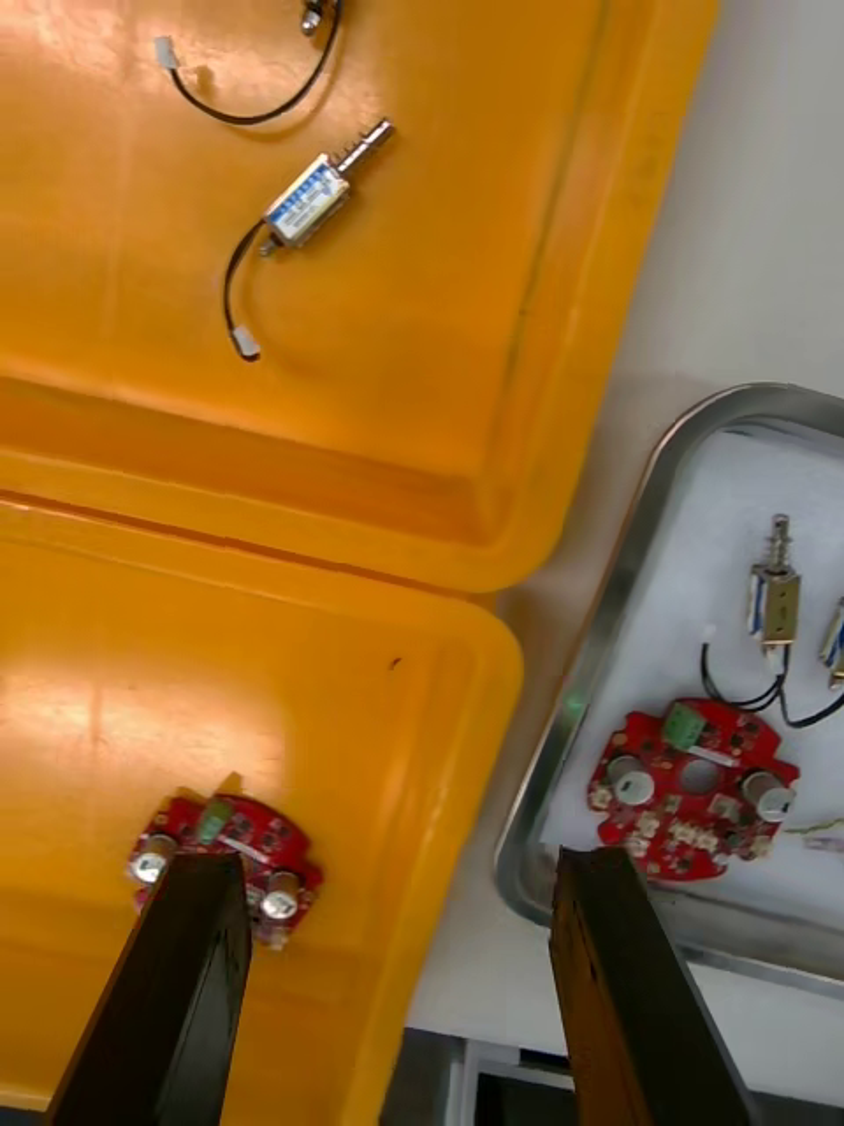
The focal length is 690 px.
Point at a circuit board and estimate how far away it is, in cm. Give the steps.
Position in the image: (693, 787)
Edges: (605, 751), (776, 829)
Span in pixels = √((776 − 605)² + (829 − 751)²) = 188 px
True span ≈ 8.9 cm
Distance from the camera = focal length × true span ÷ span in pixels = 690 × 8.9 ÷ 188 = 32.7 cm
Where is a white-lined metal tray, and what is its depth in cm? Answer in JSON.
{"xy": [690, 541], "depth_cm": 28.1}
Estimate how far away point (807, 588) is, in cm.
28.6
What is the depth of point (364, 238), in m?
0.249
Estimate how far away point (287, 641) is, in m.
0.305
